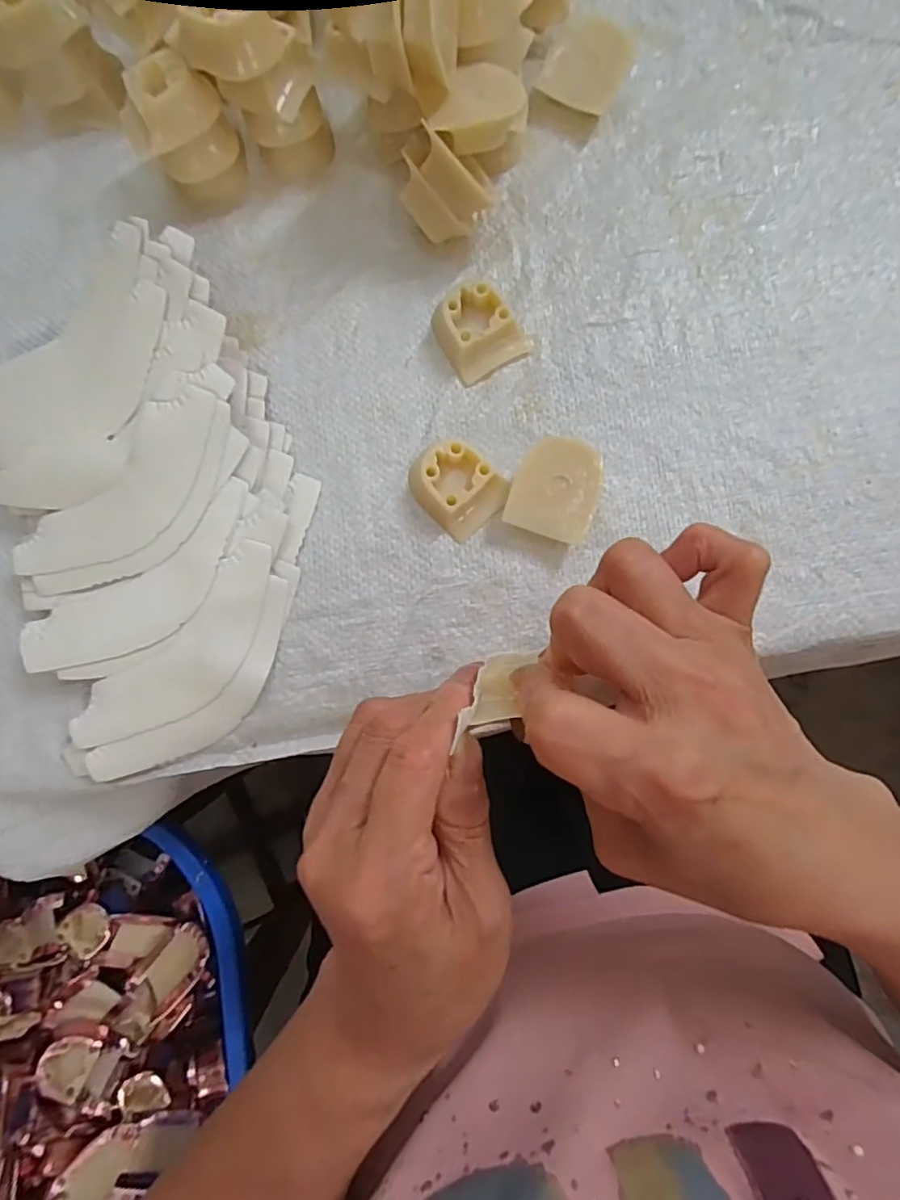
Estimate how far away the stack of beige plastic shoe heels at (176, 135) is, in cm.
28.8
